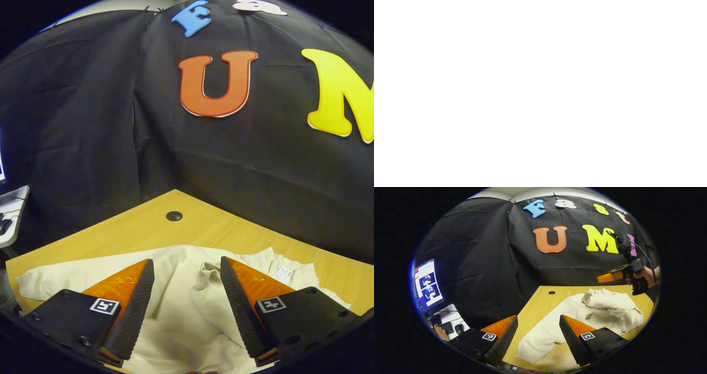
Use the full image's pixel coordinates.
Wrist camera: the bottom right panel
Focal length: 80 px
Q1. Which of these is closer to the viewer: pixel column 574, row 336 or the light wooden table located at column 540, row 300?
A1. pixel column 574, row 336

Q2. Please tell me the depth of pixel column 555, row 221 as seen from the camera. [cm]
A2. 55.7

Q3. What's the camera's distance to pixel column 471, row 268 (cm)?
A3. 49.5

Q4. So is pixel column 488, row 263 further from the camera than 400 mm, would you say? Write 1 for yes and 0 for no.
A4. 1

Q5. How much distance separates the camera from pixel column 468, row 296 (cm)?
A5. 49.8

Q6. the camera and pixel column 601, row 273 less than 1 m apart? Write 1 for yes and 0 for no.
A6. 1

